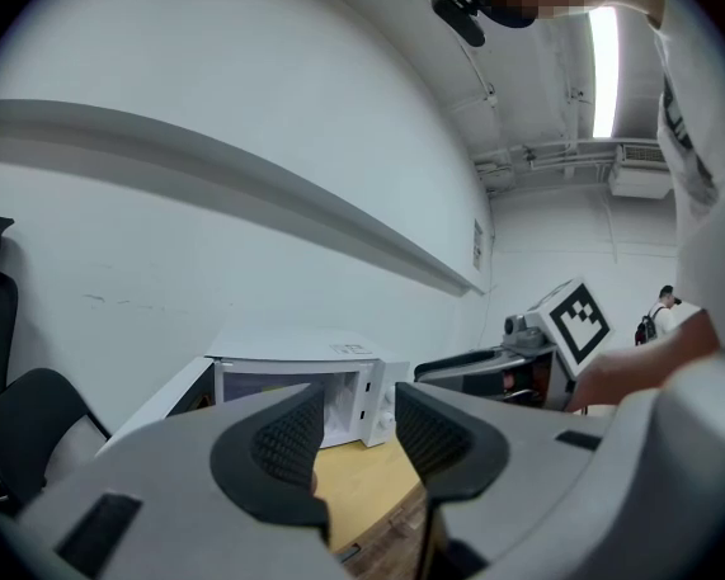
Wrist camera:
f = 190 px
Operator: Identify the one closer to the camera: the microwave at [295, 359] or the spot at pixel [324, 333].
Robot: the microwave at [295, 359]
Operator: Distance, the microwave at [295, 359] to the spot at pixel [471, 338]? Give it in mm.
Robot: 2736 mm
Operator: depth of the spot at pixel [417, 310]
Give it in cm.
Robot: 144.8 cm
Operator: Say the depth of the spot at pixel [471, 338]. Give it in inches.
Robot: 96.2 in
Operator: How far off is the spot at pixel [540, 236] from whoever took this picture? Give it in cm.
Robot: 218.3 cm
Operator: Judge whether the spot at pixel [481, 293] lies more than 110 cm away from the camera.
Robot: yep
